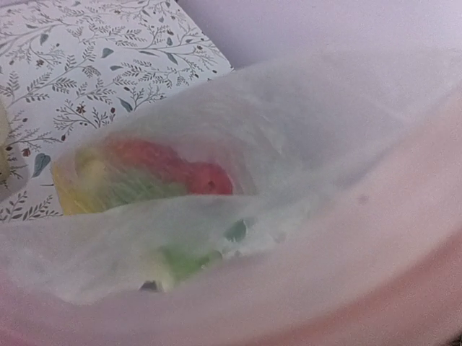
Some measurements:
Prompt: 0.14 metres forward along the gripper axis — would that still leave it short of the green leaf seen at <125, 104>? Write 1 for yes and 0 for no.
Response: 1

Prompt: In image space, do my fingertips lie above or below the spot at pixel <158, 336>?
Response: Above.

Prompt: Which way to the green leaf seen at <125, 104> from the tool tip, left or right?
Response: Left.

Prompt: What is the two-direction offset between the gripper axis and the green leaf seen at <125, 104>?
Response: Left: 0.153 metres, up: 0.030 metres.

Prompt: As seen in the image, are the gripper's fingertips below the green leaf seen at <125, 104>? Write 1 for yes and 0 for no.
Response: 1.

